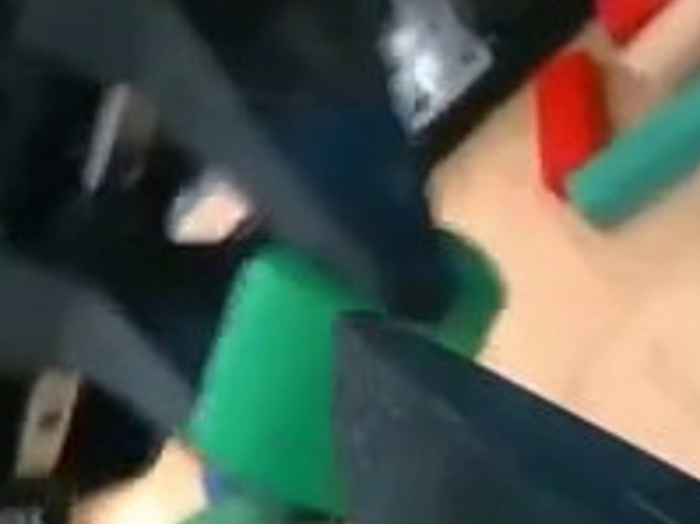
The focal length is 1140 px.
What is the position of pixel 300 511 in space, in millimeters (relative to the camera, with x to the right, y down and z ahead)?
(-7, 34, 160)

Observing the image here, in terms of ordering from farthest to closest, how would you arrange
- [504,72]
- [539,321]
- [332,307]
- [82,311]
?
[504,72] → [539,321] → [82,311] → [332,307]

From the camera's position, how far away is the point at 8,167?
0.20 m

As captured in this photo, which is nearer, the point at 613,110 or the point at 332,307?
the point at 332,307

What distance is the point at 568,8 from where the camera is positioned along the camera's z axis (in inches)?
21.87

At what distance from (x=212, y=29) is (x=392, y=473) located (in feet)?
0.28

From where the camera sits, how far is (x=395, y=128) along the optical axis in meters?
0.17

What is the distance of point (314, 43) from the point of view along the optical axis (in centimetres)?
17.7

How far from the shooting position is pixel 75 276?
0.19 m

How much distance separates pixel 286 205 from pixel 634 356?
0.941 ft

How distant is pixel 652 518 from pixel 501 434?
14 mm

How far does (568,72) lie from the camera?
0.52m

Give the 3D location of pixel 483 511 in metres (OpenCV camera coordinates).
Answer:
(0.009, 0.017, 0.085)

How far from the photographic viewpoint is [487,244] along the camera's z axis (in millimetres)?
511

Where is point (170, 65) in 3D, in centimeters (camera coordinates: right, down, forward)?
(-2.6, -2.8, 16.3)

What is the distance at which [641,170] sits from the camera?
45.4cm

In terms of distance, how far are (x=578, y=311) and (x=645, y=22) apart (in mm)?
131

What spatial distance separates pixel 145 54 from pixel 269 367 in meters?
0.05

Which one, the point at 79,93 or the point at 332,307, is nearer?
the point at 332,307

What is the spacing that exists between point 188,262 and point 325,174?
0.06 meters

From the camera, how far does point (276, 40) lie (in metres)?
0.17

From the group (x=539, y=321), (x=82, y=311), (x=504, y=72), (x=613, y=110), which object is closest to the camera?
(x=82, y=311)

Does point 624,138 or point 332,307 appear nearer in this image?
point 332,307
